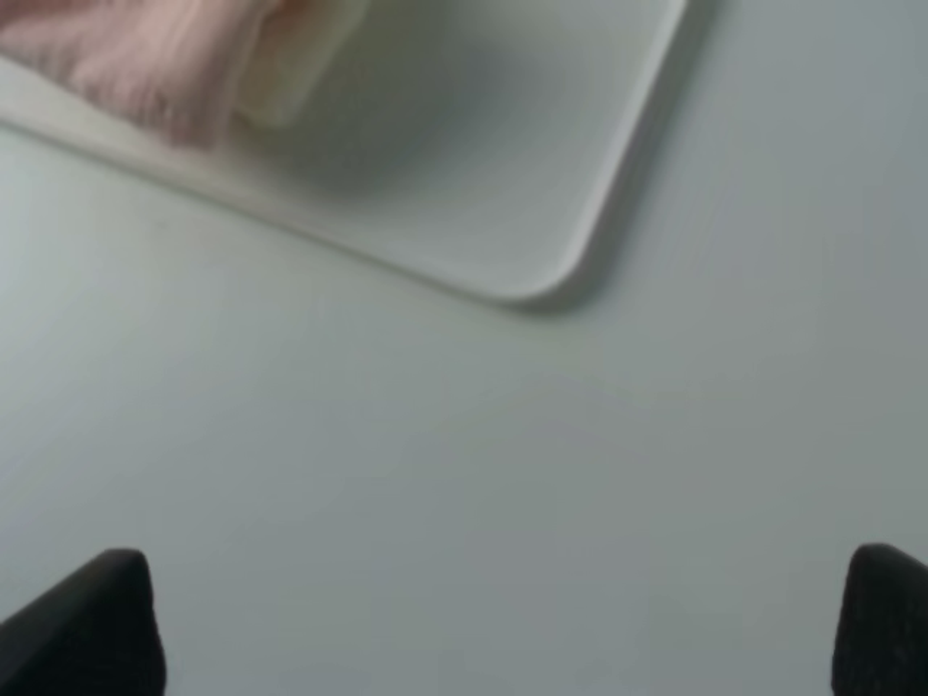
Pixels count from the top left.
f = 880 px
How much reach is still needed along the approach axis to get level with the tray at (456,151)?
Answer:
I'd say 29.4 cm.
